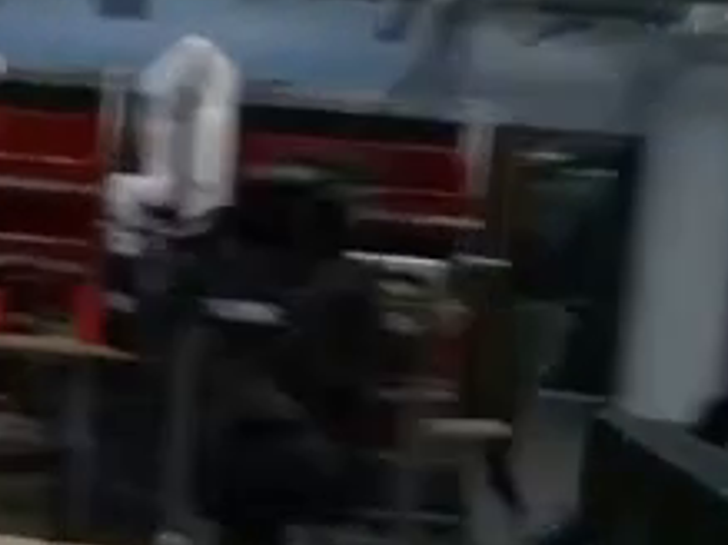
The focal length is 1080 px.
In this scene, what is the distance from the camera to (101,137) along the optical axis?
14.468 ft

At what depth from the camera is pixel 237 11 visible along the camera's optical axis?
510.9 cm

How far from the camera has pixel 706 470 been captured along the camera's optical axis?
0.099 metres

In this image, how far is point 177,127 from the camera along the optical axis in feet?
9.035

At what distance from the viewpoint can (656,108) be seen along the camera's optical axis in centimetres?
527.0

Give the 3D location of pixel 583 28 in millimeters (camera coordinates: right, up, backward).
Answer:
(992, 1143, -5291)

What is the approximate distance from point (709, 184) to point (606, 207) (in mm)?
478

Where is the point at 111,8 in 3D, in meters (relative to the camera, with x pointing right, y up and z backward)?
(-1.214, 1.269, -5.042)

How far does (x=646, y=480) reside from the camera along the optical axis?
0.104 metres

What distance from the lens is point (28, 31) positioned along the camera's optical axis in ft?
16.279

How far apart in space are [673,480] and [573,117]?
525.5 centimetres

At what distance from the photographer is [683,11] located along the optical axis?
17.468ft

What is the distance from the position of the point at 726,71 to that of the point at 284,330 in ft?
16.741

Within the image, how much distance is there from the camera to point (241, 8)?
5.109 metres

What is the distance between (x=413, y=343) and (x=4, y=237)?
400.9cm

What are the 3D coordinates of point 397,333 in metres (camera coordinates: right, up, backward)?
(0.015, -0.033, -0.586)

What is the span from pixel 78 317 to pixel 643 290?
9.367 ft
